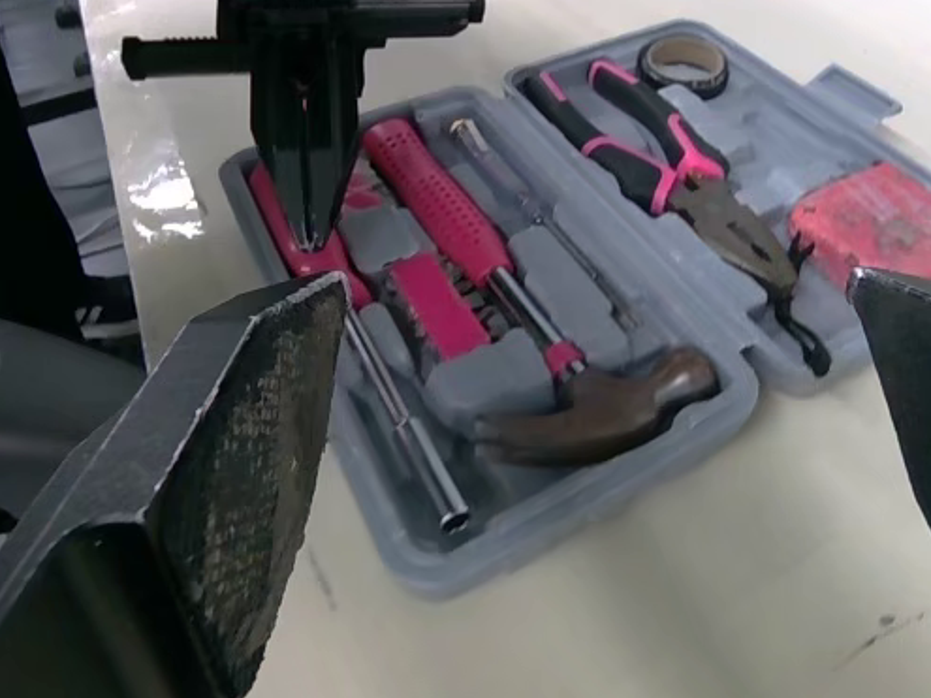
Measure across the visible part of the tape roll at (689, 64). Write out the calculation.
Real size ≈ 4.3 cm
Opposite edges: (638, 53), (728, 74)
Apparent size = √((728 − 638)² + (74 − 53)²) = 92 px
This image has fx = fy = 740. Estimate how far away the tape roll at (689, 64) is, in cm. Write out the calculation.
Distance = focal length × real size / apparent size = 740 × 4.3 / 92 = 34.6 cm
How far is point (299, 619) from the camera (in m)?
0.187
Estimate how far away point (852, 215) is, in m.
0.269
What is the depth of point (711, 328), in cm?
23.7
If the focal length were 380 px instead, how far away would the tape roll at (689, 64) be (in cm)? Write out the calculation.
Distance = focal length × real size / apparent size = 380 × 4.3 / 92 = 17.8 cm
